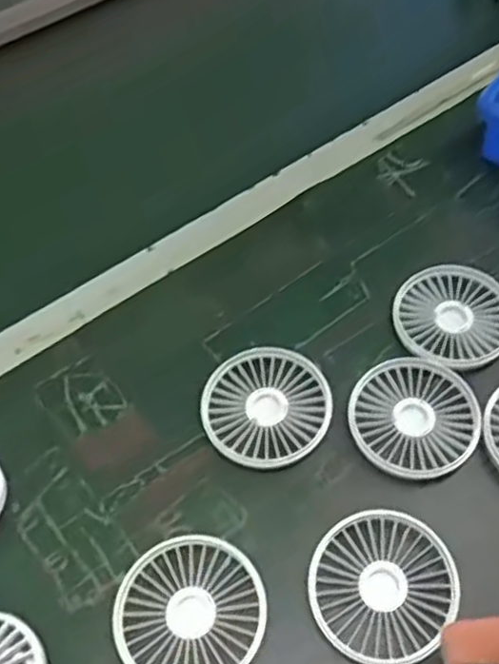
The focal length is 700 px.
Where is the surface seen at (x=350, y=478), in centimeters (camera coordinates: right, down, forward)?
(6.9, 9.9, 46.7)

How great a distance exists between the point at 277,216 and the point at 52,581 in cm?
32.5

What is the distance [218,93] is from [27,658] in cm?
77.0

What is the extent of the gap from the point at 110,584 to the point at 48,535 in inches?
2.15

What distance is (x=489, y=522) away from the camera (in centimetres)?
45.8

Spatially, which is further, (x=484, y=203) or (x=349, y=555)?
(x=484, y=203)

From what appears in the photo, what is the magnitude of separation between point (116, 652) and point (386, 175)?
0.425m

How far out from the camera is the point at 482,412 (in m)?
0.467

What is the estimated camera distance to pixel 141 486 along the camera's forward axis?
1.542ft

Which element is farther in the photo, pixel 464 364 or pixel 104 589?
pixel 464 364

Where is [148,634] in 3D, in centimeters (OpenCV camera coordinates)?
(-5.9, 17.8, 41.3)

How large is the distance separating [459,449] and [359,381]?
0.269 ft

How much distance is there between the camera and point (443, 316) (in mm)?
519

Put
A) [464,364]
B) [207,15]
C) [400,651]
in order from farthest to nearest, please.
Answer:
[207,15] > [464,364] > [400,651]

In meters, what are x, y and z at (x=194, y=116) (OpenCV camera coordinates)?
(-0.074, -0.295, 0.979)

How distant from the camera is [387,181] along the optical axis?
1.974ft

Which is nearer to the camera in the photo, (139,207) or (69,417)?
(69,417)

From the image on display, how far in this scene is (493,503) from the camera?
46.2 centimetres

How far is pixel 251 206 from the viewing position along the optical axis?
1.954 ft

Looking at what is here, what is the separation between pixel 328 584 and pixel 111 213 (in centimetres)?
71.1

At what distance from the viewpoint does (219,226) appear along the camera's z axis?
594mm

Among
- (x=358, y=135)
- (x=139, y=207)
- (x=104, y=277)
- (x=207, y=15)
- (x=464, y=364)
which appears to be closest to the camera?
(x=464, y=364)

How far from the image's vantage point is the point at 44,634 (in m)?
0.418
